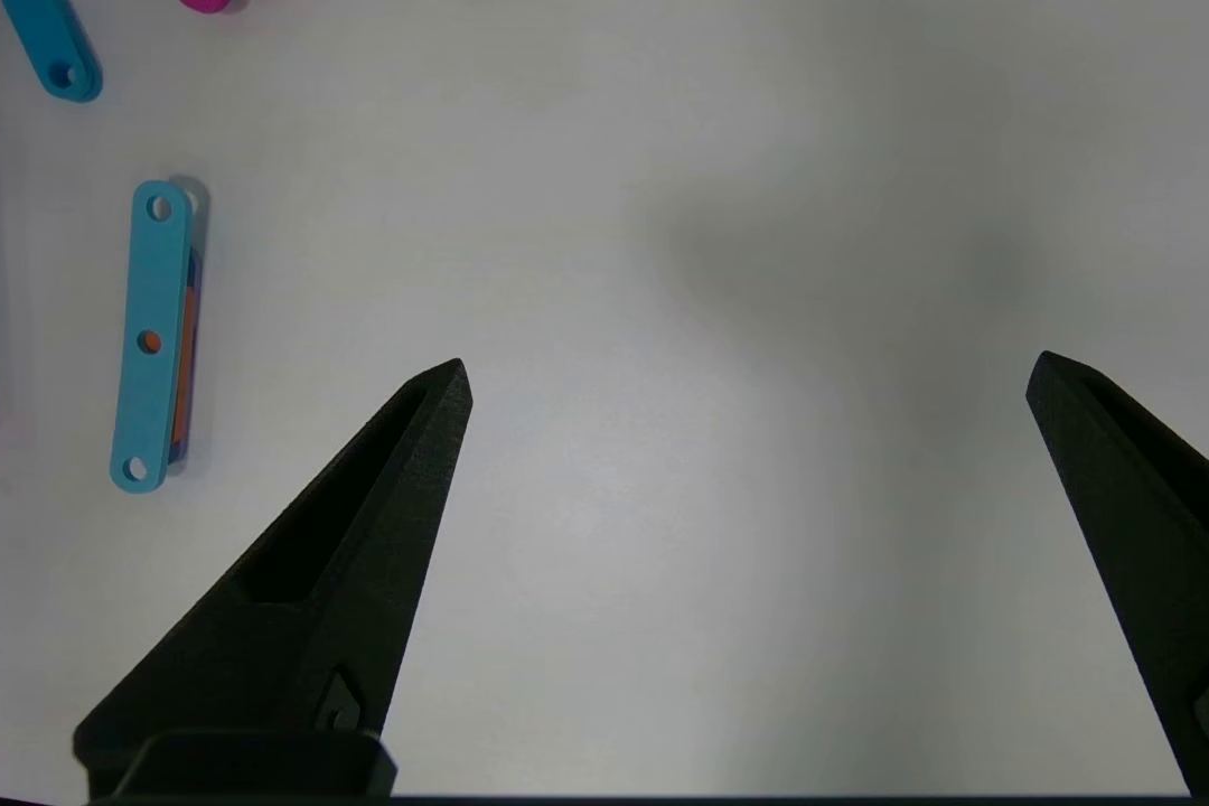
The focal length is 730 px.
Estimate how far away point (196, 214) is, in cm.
27.7
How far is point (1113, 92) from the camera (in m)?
0.262
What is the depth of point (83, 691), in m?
0.309
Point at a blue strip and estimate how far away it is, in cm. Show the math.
Location: (158, 275)
Edge pixels: (139, 491), (165, 182)
Size in the image = sqrt((165 - 139)^2 + (491 - 182)^2) = 310 px
Physical size: about 11.8 cm
Depth = focal length * physical size / size in the image = 730 * 11.8 / 310 = 27.8 cm
